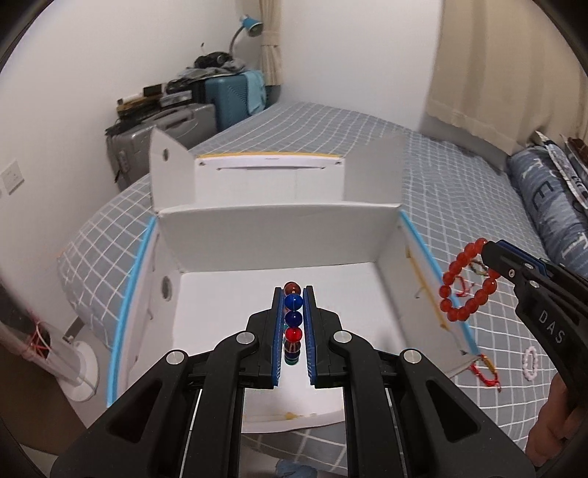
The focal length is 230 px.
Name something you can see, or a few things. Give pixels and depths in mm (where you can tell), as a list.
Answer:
- multicolour bead bracelet (293, 316)
- open white box (279, 235): 301 mm

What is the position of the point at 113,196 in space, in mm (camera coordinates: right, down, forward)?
(-781, -193, 738)

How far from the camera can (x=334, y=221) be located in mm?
297

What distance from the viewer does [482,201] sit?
2.137ft

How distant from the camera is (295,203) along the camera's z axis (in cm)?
27.2

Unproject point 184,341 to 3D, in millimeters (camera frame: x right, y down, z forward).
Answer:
(-142, 132, 252)

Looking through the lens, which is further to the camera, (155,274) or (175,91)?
(175,91)

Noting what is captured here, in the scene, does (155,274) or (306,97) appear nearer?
(155,274)

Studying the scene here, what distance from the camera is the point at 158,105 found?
0.671 m

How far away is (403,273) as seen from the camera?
29.0 cm

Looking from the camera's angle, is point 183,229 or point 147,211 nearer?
point 183,229

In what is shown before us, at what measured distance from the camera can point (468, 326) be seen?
17.0cm

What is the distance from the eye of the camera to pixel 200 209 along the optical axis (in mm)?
254

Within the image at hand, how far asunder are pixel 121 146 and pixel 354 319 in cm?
84.7

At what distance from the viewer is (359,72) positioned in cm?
91.2

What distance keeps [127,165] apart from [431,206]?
100.4 cm

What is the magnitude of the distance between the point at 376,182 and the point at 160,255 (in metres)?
0.353

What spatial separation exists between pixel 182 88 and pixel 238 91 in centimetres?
27.4
